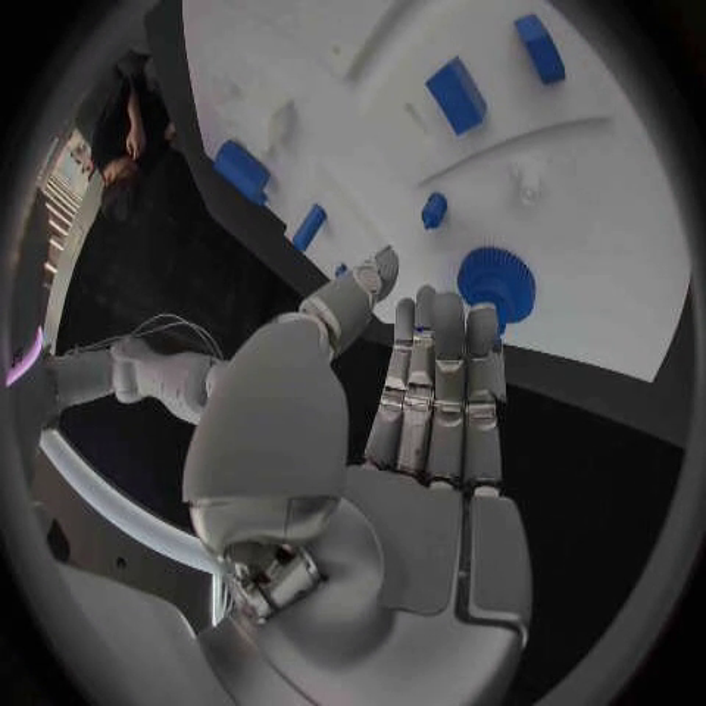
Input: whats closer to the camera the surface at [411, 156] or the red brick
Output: This photo doesn't show any red brick.
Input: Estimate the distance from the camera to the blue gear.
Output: 0.119 m
